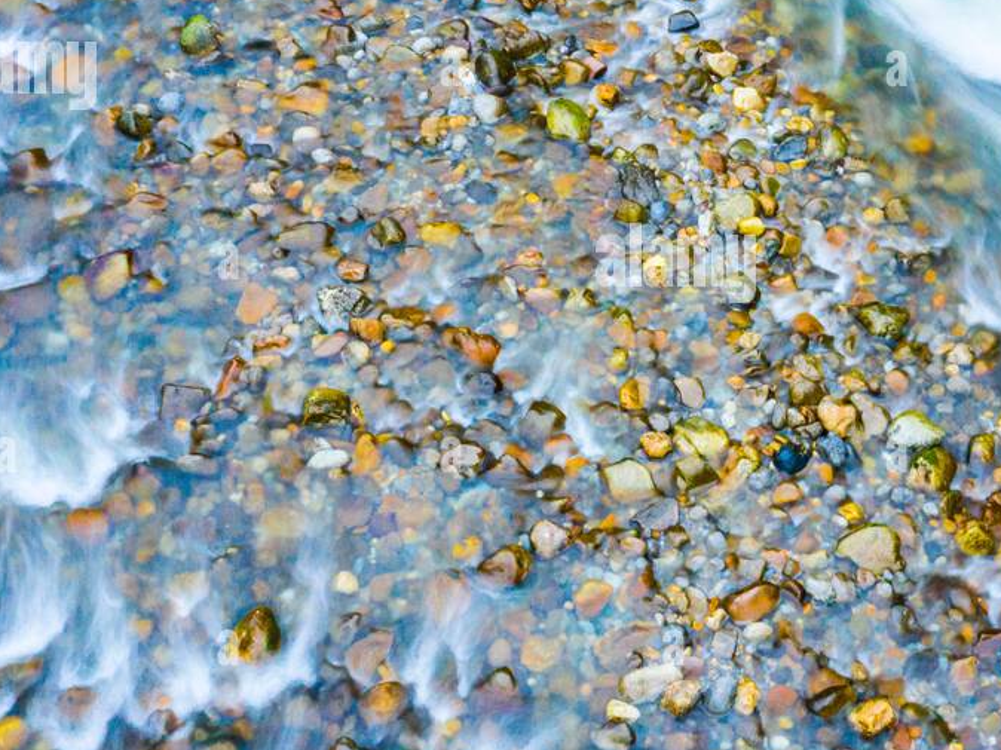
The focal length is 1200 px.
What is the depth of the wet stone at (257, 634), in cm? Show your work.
Edge pixels: (256, 605), (256, 663)
True size: about 23.5 cm
Apparent size = 663 - 605 = 58 px
Distance from the camera = focal length * true size / apparent size = 1200 * 23.5 / 58 = 486.2 cm
